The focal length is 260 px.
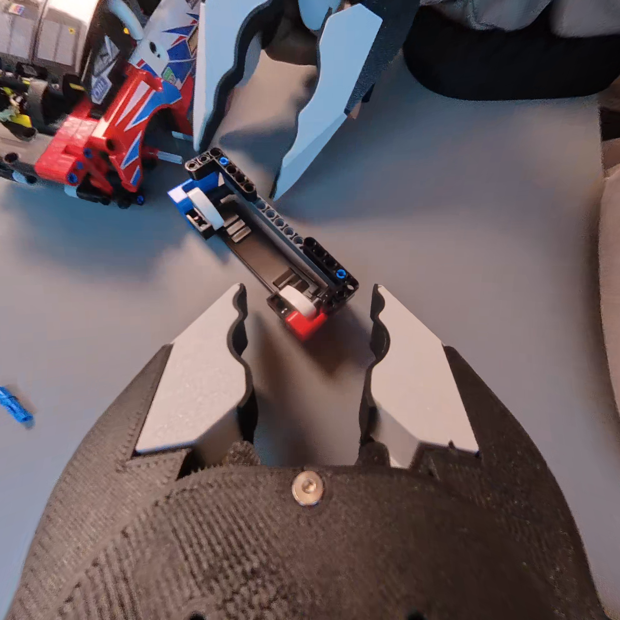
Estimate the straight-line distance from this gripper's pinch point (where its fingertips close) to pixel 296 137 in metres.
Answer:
0.086

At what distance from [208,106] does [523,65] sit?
242mm

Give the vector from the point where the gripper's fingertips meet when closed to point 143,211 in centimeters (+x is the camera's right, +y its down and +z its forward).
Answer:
(-11.2, -5.2, 2.2)

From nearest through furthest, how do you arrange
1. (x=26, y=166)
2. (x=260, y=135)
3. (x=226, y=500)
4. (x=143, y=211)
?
(x=226, y=500) < (x=26, y=166) < (x=143, y=211) < (x=260, y=135)

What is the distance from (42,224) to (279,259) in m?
0.156

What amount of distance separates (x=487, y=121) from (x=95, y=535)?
1.018ft

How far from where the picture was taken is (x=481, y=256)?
17.7 centimetres

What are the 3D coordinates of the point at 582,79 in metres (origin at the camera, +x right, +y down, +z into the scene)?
(0.220, -0.186, 0.210)

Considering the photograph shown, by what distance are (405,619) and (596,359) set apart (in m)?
0.206

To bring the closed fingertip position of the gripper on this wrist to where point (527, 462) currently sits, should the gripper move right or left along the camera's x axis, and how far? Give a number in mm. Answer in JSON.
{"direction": "right", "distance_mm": 49}

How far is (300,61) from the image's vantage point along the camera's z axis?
179mm

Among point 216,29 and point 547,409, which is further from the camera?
point 547,409

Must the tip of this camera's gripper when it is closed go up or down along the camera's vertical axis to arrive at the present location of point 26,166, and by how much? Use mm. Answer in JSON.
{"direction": "up", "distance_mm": 55}

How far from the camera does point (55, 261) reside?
0.163 metres

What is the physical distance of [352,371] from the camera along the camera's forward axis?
154mm

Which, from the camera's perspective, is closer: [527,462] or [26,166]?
[527,462]

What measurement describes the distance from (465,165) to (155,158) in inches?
8.64

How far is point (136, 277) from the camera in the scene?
0.534 ft

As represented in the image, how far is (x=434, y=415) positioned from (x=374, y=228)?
140 millimetres

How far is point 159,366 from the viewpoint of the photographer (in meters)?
0.082

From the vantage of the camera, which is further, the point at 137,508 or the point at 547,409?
the point at 547,409

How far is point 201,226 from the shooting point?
0.534 ft

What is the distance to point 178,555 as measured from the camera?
42 millimetres

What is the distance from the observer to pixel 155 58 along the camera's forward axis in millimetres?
154

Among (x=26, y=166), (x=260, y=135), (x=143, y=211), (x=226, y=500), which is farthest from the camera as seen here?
(x=260, y=135)

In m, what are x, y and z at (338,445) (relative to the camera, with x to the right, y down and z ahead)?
(0.016, 0.074, 0.143)

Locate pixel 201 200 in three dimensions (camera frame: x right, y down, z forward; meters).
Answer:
(-0.064, -0.065, 0.154)
